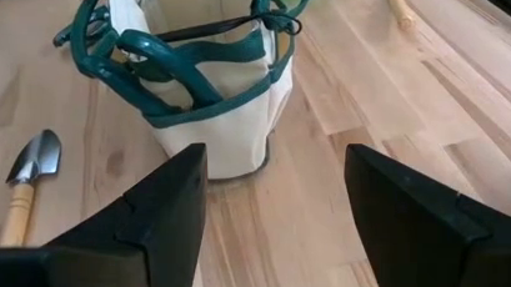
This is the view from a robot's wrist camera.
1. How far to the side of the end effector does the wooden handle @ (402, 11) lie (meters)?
0.186 m right
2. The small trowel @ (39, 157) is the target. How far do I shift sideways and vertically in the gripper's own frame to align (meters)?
0.212 m left and 0.145 m down
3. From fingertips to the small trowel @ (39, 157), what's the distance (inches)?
14.0 in
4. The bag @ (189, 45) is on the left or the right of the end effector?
left
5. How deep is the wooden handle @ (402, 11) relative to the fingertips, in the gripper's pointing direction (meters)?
0.405 m
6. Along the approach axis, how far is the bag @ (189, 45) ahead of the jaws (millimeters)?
150 mm
